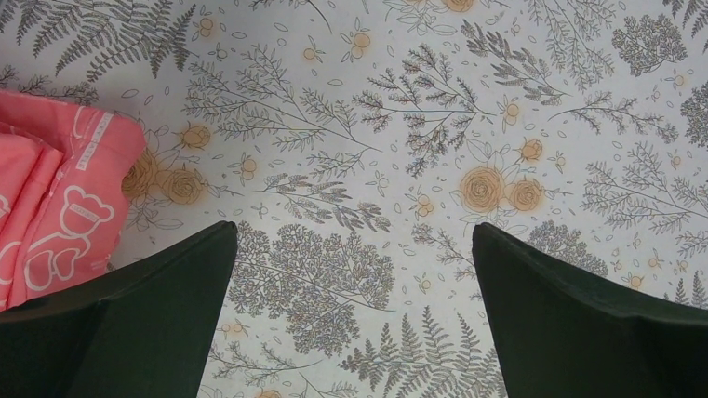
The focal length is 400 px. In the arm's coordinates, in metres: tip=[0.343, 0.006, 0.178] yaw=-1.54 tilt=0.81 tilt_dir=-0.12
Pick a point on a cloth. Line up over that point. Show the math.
Cloth: pixel (53, 151)
Where the gripper would land: (323, 187)
Offset right in the image ~ -0.166 m
Offset up in the image ~ 0.030 m
Image right, in the arm's axes = (cos(yaw), sin(yaw)) = (cos(-1.54), sin(-1.54)) = (0.031, -1.000)
Image up, in the arm's axes = (-sin(yaw), cos(yaw)) = (1.000, 0.031)
Move = offset right * image right + offset up * image up = -0.166 * (0.031, -1.000) + 0.030 * (1.000, 0.031) = (0.025, 0.167) m
Goal = tip + move = (0.343, 0.006) + (0.025, 0.167) = (0.368, 0.173) m
Length of the move = sqrt(0.025**2 + 0.167**2) = 0.169 m
Lined up before moving (within 0.02 m)? 0.169 >= 0.02, so no
